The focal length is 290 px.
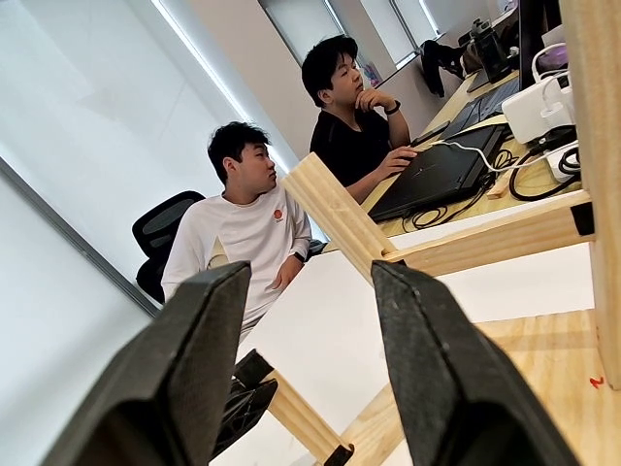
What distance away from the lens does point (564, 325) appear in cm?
21.9

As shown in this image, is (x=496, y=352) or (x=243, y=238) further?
(x=243, y=238)

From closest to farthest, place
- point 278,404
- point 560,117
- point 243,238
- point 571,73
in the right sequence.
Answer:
point 571,73 < point 278,404 < point 560,117 < point 243,238

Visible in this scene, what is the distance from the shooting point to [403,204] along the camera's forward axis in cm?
63.8

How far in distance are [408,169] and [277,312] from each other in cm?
52.0

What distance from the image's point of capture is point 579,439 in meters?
0.162

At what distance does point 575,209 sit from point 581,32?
7.9cm

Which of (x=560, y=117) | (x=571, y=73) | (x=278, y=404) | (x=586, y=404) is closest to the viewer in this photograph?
(x=571, y=73)

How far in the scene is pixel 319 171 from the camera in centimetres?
21.6

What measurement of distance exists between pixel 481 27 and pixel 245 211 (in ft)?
3.370

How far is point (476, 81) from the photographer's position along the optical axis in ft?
3.895

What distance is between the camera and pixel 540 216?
15.8 centimetres

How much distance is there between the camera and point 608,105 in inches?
4.45

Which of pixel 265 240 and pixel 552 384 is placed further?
pixel 265 240

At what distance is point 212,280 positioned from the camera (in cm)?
7.6

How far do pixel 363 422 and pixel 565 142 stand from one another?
465mm

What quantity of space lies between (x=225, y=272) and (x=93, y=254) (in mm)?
1493

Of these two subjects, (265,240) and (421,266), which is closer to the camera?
(421,266)

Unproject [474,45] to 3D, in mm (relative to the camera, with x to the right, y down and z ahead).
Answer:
(571, -713, 1020)

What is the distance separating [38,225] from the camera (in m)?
1.189

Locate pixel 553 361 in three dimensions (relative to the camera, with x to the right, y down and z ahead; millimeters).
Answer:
(169, 77, 204)

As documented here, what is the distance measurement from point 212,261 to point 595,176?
1.012 meters

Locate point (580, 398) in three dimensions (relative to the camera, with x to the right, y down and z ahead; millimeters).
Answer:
(165, 90, 177)
